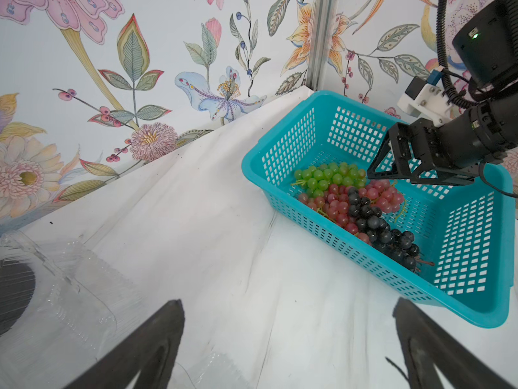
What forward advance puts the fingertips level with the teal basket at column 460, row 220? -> ~22.5 cm
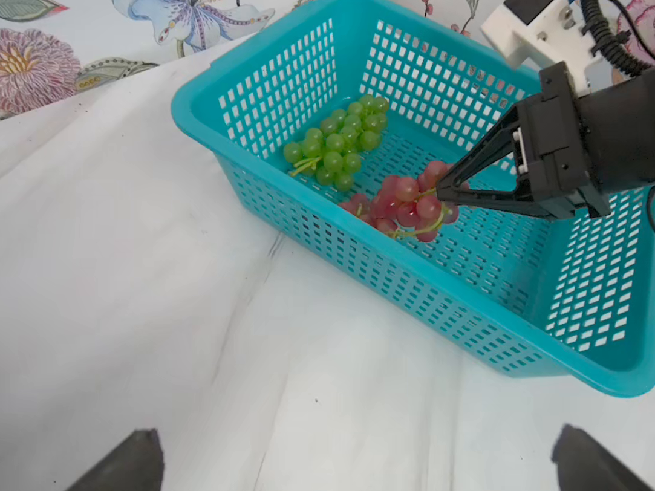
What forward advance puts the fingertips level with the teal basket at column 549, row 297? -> ~22.4 cm
